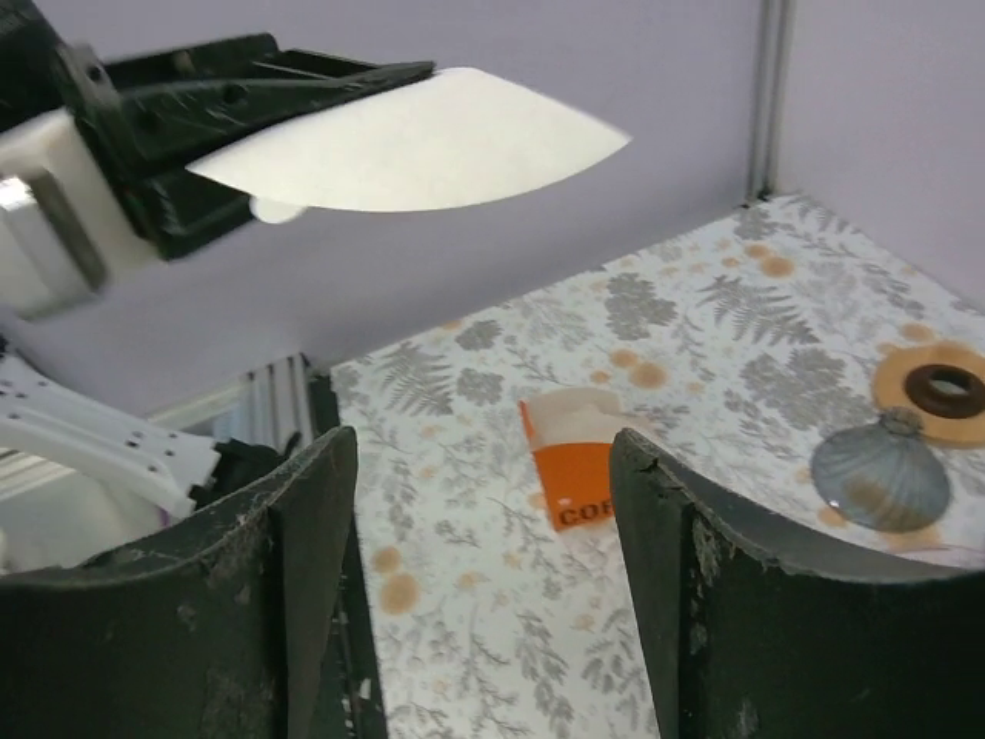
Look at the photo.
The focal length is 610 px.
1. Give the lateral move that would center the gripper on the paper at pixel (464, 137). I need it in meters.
0.005 metres left
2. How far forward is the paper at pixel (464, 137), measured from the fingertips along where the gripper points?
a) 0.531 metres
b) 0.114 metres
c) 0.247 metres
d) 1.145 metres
b) 0.114 metres
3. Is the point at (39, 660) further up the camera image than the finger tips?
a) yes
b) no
b) no
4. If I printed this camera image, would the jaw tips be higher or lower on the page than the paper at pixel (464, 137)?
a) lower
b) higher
a) lower
